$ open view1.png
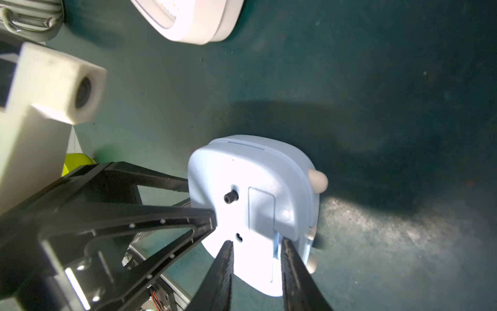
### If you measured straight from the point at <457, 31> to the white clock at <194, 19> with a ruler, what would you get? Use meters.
0.118

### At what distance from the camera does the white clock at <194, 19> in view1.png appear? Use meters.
0.095

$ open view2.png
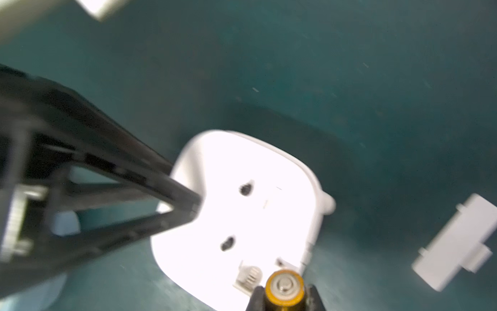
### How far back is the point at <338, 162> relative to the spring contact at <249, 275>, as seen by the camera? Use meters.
0.028

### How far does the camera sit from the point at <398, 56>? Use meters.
0.159

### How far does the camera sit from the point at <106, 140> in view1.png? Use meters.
0.350

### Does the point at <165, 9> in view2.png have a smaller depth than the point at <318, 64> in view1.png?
Nope

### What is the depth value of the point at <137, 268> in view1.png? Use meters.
0.114

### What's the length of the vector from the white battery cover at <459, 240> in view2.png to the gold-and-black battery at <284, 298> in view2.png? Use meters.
0.131

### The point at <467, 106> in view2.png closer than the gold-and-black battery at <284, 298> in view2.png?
Nope

